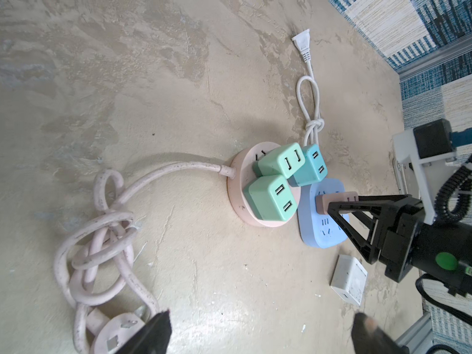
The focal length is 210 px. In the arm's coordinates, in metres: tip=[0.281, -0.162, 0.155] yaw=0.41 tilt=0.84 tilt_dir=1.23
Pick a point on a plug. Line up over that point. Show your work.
Plug: at (268, 194)
Going straight down, the gripper lands at: (170, 250)
Error right in the picture ≈ 0.067 m
Error up in the picture ≈ 0.052 m
Picture right, in the arm's axes = (cos(yaw), sin(yaw)) = (cos(0.41), sin(0.41)) = (0.917, 0.399)
Picture up, in the arm's axes = (-sin(yaw), cos(yaw)) = (-0.399, 0.917)
Move = error right * picture right + error up * picture up = 0.067 * (0.917, 0.399) + 0.052 * (-0.399, 0.917) = (0.041, 0.074) m
Goal = tip + move = (0.281, -0.162) + (0.041, 0.074) = (0.322, -0.088) m
Distance to move = sqrt(0.041^2 + 0.074^2) = 0.085 m
Lined up before moving (within 0.02 m)? 0.085 >= 0.02, so no
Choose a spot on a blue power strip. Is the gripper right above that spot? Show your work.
Blue power strip: at (322, 234)
Going straight down, the gripper lands at: (170, 250)
Error right in the picture ≈ 0.208 m
Error up in the picture ≈ 0.001 m
Picture right, in the arm's axes = (cos(yaw), sin(yaw)) = (cos(0.41), sin(0.41)) = (0.917, 0.399)
Picture up, in the arm's axes = (-sin(yaw), cos(yaw)) = (-0.399, 0.917)
Move = error right * picture right + error up * picture up = 0.208 * (0.917, 0.399) + 0.001 * (-0.399, 0.917) = (0.190, 0.084) m
Goal = tip + move = (0.281, -0.162) + (0.190, 0.084) = (0.471, -0.078) m
Distance to move = sqrt(0.190^2 + 0.084^2) = 0.208 m
Lined up (within 0.02 m)? 0.208 >= 0.02, so no
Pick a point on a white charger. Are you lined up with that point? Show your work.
White charger: at (349, 278)
Going straight down, the gripper lands at: (170, 250)
Error right in the picture ≈ 0.271 m
Error up in the picture ≈ -0.069 m
Picture right, in the arm's axes = (cos(yaw), sin(yaw)) = (cos(0.41), sin(0.41)) = (0.917, 0.399)
Picture up, in the arm's axes = (-sin(yaw), cos(yaw)) = (-0.399, 0.917)
Move = error right * picture right + error up * picture up = 0.271 * (0.917, 0.399) + (-0.069) * (-0.399, 0.917) = (0.276, 0.045) m
Goal = tip + move = (0.281, -0.162) + (0.276, 0.045) = (0.557, -0.117) m
Distance to move = sqrt(0.276^2 + 0.045^2) = 0.280 m
Lined up (within 0.02 m)? 0.280 >= 0.02, so no
